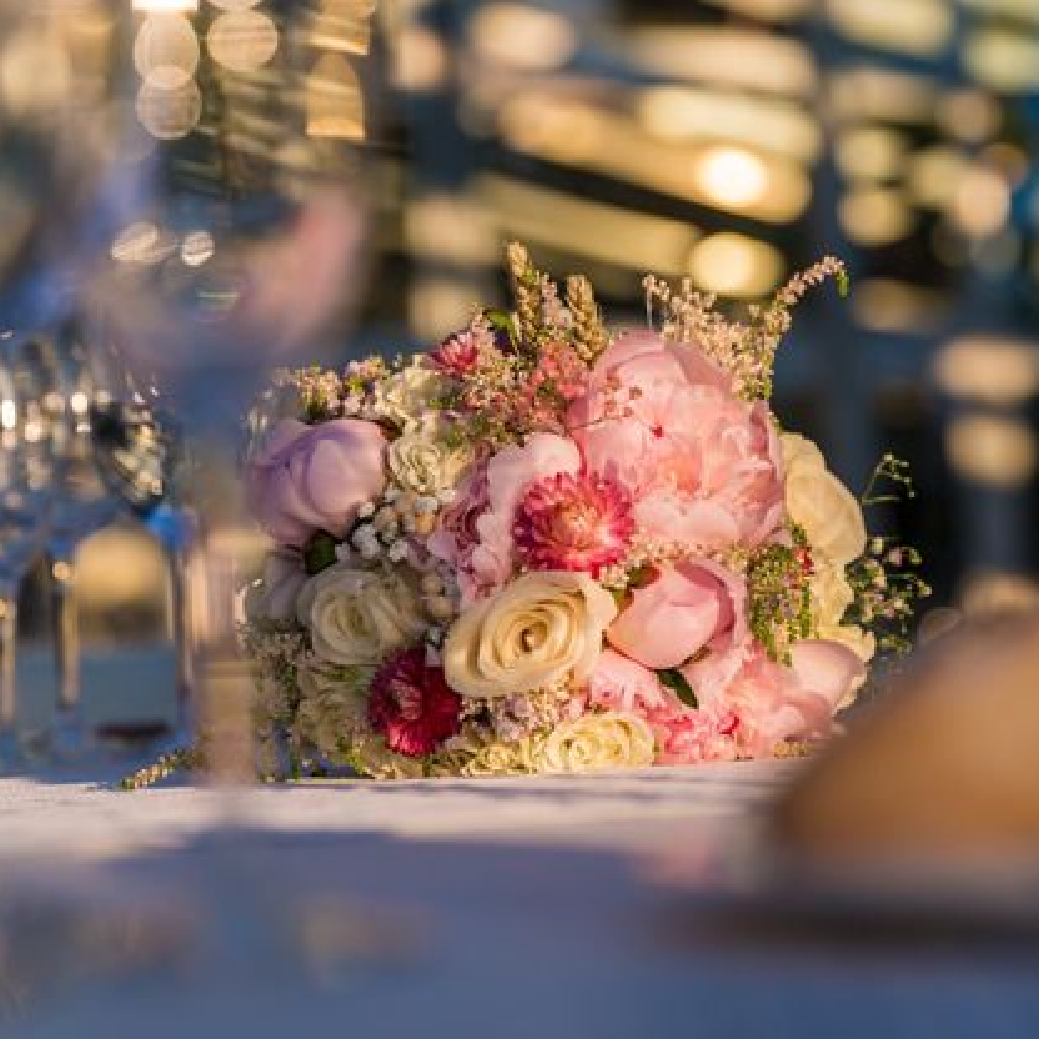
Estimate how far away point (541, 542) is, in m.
1.433
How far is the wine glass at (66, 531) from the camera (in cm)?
195.2
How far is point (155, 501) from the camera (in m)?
1.948
